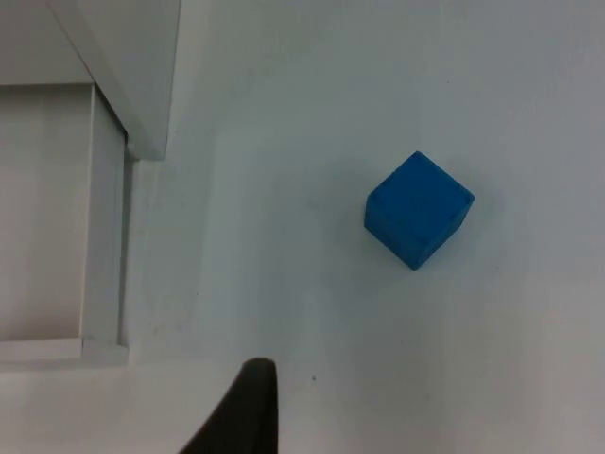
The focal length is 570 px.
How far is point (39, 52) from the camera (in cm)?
32.6
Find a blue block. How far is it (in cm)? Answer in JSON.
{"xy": [419, 205], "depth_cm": 35.7}
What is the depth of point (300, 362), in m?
0.374
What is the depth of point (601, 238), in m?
0.397
